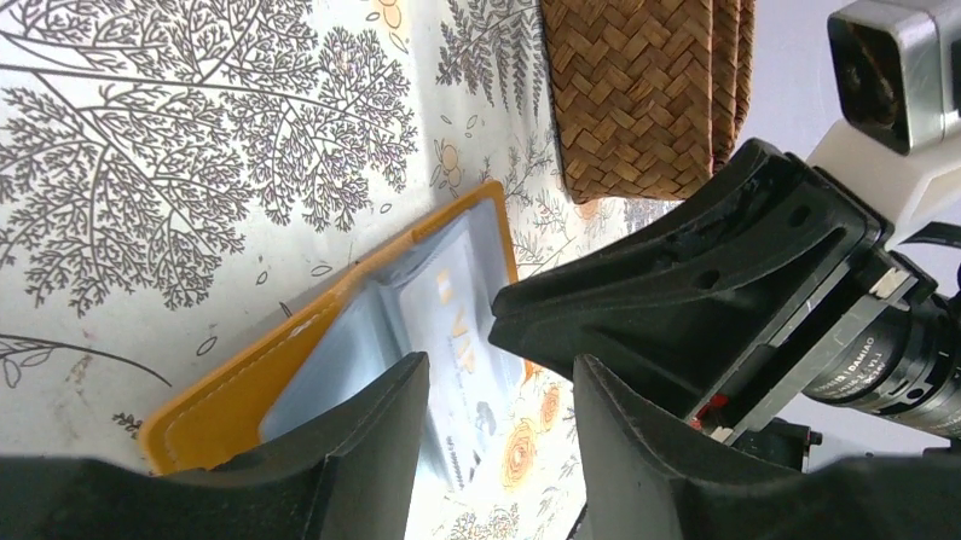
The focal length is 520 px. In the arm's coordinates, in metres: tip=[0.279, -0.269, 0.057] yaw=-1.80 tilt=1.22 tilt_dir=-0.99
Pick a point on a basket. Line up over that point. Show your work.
Basket: pixel (650, 57)
Going straight down, the gripper lands at: (411, 348)
Offset right in the picture ≈ 0.124 m
Offset up in the picture ≈ 0.117 m
Picture right, in the arm's axes = (cos(yaw), sin(yaw)) = (cos(-1.80), sin(-1.80)) = (-0.227, -0.974)
Picture up, in the arm's axes = (-sin(yaw), cos(yaw)) = (0.974, -0.227)
Move = offset right × picture right + offset up × picture up = 0.124 × (-0.227, -0.974) + 0.117 × (0.974, -0.227) = (0.086, -0.147) m
New position = tip + move = (0.279, -0.269) + (0.086, -0.147) = (0.365, -0.416) m
Length of the move = √(0.086² + (-0.147)²) = 0.170 m
Lined up already (within 0.02 m)? 0.170 ≥ 0.02, so no
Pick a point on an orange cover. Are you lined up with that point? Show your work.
Orange cover: pixel (202, 429)
Going straight down, the gripper lands at: (411, 348)
Offset right in the picture ≈ -0.057 m
Offset up in the picture ≈ -0.010 m
Picture right, in the arm's axes = (cos(yaw), sin(yaw)) = (cos(-1.80), sin(-1.80)) = (-0.227, -0.974)
Picture up, in the arm's axes = (-sin(yaw), cos(yaw)) = (0.974, -0.227)
Move = offset right × picture right + offset up × picture up = -0.057 × (-0.227, -0.974) + (-0.010) × (0.974, -0.227) = (0.003, 0.058) m
New position = tip + move = (0.279, -0.269) + (0.003, 0.058) = (0.282, -0.211) m
Length of the move = √(0.003² + 0.058²) = 0.058 m
Lined up (within 0.02 m)? 0.058 ≥ 0.02, so no
